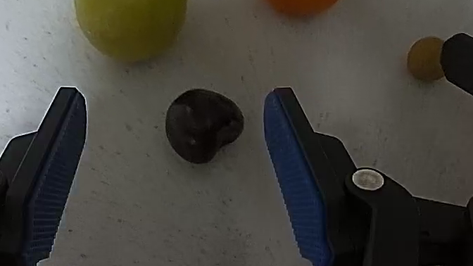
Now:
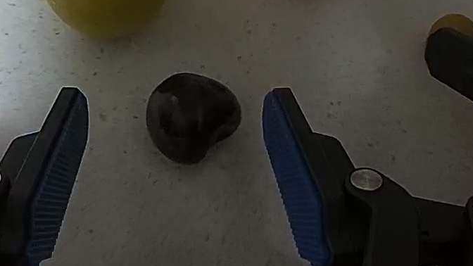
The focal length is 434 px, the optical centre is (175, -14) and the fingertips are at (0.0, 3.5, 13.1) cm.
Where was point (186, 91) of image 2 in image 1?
[197, 103]
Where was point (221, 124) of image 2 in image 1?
[227, 131]
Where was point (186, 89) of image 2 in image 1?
[198, 101]
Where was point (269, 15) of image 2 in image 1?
[268, 41]
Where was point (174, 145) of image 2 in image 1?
[188, 148]
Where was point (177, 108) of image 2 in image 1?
[190, 117]
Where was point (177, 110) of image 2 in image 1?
[190, 120]
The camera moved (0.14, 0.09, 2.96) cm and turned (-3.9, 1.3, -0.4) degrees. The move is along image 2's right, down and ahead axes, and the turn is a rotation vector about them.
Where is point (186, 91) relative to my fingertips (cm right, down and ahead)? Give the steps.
In image 1: (197, 103)
Lens distortion: too large to triangulate
Depth by eye ≈ 12.7 cm
Right of the camera = (x − centre x) × depth / focal length = (186 − 175) × 12.7 / 434 = 0.3 cm
Down from the camera = (y − centre y) × depth / focal length = (91 − (-14)) × 12.7 / 434 = 3.1 cm
Offset = (right, down, depth) − fingertips = (0.3, 3.1, 12.7) − (0.0, 3.5, 13.1) = (0.3, -0.4, -0.4) cm
Is that point where the fingertips would close? yes
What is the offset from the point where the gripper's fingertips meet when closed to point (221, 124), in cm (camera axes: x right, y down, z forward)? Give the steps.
In image 1: (227, 131)
Lens distortion: small
Corrected for the turn = (227, 131) rotated by (3.9, -1.3, 0.4) degrees = (215, 99)
Shift in y = 99 − 124 = -25 px
Pixels from centre = 99 − (-14) = 113 px
Depth = (focal length × move down − pixels from centre × move ahead) / shift = (434 × 0.09 − 113 × 2.96) / (-25) = (39.06 − 334.48) / (-25) = -295.42 / (-25) = 11.8 cm
Right of the camera ≈ 1.3 cm
Down from the camera ≈ 3.9 cm
Offset = (right, down, depth) − fingertips = (1.3, 3.9, 11.8) − (0.0, 3.5, 13.1) = (1.3, 0.4, -1.3) cm
Is that point where the fingertips would close? yes
